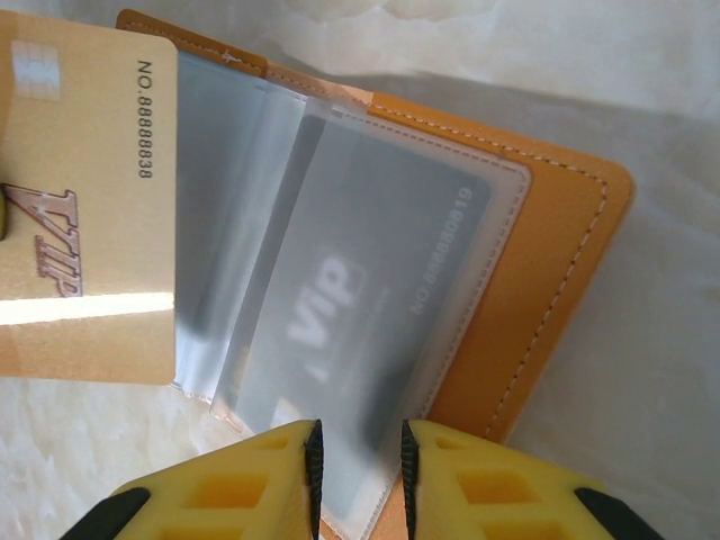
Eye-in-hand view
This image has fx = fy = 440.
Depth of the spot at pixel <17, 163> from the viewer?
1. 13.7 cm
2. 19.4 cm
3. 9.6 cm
3
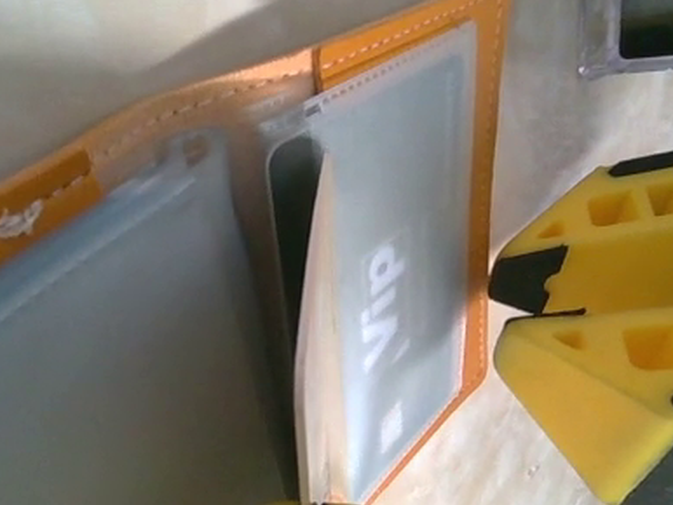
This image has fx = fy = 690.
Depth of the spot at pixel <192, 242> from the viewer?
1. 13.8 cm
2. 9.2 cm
2
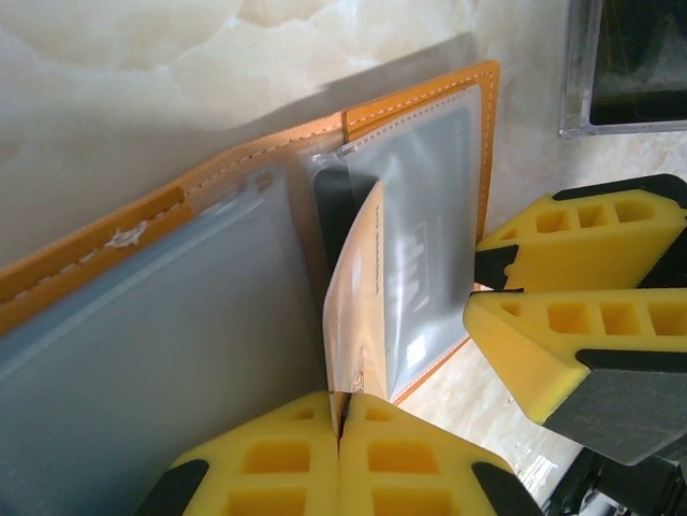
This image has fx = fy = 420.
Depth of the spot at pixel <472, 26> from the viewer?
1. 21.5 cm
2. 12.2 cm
2
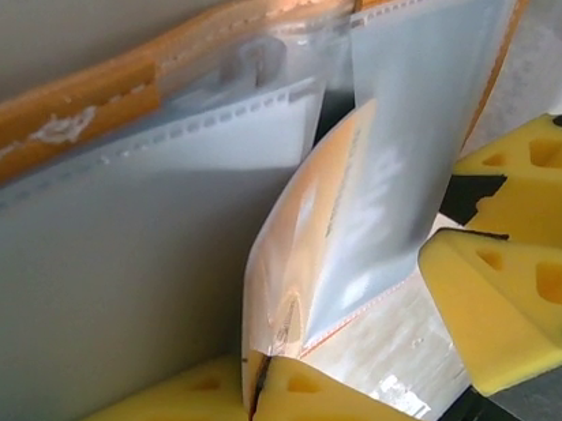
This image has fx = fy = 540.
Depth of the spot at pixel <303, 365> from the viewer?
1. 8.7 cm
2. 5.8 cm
1
